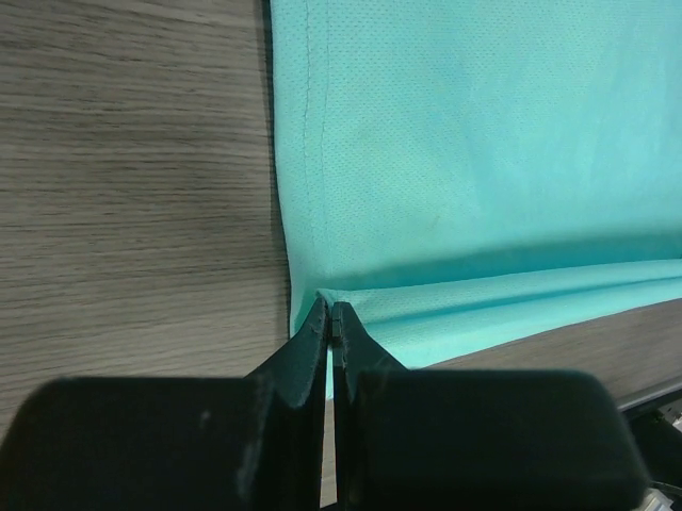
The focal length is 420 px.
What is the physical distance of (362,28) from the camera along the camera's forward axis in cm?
13.4

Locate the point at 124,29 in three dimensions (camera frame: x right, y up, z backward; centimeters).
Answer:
(-5.5, 5.8, -10.5)

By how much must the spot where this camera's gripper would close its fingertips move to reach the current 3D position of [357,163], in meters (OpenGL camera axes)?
(0.009, 0.053, -0.006)

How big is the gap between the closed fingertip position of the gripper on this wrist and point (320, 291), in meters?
0.023

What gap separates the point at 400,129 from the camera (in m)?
0.157

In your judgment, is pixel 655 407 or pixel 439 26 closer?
pixel 439 26

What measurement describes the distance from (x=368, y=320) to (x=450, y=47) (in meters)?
0.113

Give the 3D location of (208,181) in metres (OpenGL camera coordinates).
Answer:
(-0.042, 0.024, -0.132)

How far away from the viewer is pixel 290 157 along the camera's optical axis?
0.142m

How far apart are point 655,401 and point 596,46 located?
0.449 m

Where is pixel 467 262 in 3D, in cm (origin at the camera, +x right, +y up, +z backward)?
(6.1, -0.2, -20.3)

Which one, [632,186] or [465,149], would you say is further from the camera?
[632,186]

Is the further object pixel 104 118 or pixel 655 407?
pixel 655 407

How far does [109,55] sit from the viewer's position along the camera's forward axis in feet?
0.348

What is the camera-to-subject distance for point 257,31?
11.8 cm

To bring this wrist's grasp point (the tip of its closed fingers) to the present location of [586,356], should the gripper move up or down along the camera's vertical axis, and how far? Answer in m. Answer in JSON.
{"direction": "down", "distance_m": 0.060}

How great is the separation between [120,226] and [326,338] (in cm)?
7.3

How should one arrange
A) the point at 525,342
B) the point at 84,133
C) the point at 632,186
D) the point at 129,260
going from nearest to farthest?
the point at 84,133, the point at 129,260, the point at 632,186, the point at 525,342

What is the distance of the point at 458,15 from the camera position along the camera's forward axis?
0.145m

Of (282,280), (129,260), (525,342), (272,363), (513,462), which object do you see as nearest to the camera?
(513,462)

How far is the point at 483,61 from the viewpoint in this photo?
158mm

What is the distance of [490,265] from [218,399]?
198 mm

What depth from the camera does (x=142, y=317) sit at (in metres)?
0.145

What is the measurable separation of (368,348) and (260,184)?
71 millimetres

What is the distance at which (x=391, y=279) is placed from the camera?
0.187 m

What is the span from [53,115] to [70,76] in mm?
11

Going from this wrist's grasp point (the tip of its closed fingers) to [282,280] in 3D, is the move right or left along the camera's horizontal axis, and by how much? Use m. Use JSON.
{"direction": "left", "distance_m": 0.020}
